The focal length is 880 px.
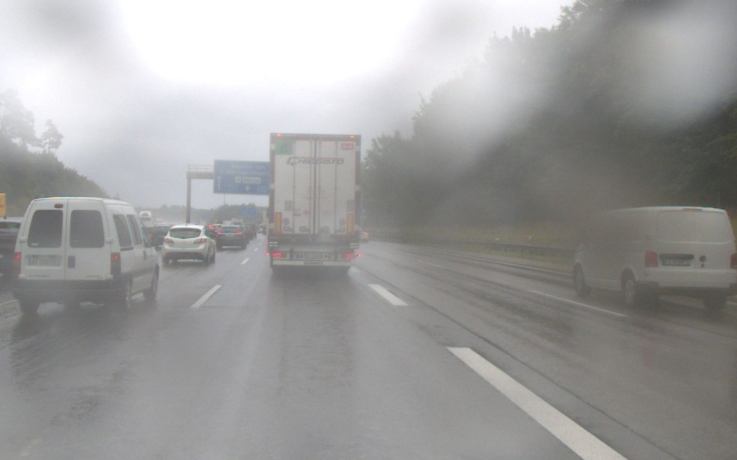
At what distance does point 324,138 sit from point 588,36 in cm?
4525

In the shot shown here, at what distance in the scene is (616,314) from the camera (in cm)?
1873

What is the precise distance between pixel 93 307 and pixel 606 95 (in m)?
53.5

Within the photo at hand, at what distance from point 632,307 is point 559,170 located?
163 feet

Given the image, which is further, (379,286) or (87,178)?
(379,286)

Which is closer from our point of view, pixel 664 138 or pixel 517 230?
pixel 664 138

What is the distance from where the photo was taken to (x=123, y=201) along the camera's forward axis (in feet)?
45.7

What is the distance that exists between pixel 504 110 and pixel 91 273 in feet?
228

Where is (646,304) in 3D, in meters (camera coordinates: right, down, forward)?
(5.24, 1.34, 16.96)

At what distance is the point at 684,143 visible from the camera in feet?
172

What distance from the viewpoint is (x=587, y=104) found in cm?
6688

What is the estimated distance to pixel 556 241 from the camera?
2071 inches

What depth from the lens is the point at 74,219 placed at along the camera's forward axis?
13.7 m

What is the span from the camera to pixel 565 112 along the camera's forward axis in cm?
6663

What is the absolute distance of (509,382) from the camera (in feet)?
28.6

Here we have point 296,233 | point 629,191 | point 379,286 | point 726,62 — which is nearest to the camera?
point 379,286

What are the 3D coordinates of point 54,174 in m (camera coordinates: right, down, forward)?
(-4.91, -0.83, 13.54)

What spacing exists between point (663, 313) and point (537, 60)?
64.2 metres

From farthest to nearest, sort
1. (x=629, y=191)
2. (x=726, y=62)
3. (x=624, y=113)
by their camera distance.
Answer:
(x=629, y=191) → (x=624, y=113) → (x=726, y=62)

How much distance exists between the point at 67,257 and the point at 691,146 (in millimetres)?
45125

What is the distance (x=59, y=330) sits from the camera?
13.6m

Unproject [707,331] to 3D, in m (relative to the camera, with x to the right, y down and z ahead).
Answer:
(6.08, 1.74, 16.19)

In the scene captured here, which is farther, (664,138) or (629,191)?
(629,191)
